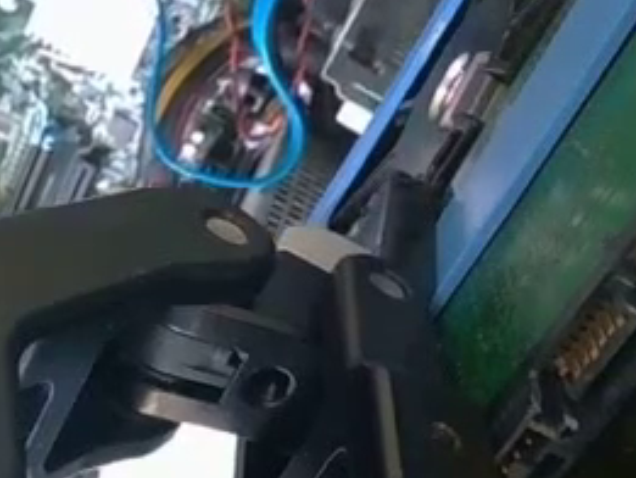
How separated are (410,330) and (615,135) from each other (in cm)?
3.4

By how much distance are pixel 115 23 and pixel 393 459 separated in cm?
36.0

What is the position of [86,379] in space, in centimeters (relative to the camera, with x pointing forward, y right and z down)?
(10.3, -2.4, 1.5)

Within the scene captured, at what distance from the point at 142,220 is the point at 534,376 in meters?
0.046

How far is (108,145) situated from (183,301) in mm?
353

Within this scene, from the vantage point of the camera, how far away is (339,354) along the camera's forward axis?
100mm

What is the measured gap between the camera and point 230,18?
0.360m

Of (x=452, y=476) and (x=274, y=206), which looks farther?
(x=274, y=206)

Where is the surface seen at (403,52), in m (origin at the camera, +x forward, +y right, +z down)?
(0.273, 0.024, -0.052)

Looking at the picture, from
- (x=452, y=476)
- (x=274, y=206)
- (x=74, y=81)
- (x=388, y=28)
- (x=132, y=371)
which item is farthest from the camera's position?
(x=74, y=81)

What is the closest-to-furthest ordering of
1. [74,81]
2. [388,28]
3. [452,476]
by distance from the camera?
[452,476]
[388,28]
[74,81]

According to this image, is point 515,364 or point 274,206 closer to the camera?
point 515,364

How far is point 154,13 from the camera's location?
16.26 inches

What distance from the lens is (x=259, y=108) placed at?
1.289 feet

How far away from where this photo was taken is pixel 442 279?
0.431 ft

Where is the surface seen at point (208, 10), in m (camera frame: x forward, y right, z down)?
(0.410, -0.044, -0.093)

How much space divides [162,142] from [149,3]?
74mm

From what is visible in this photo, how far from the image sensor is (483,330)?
11.9 cm

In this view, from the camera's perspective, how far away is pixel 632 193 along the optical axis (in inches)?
4.02

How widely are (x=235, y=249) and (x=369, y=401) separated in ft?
0.093

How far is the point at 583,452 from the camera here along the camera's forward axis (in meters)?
0.104

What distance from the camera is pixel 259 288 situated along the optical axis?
112 mm

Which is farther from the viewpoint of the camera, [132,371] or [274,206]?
[274,206]
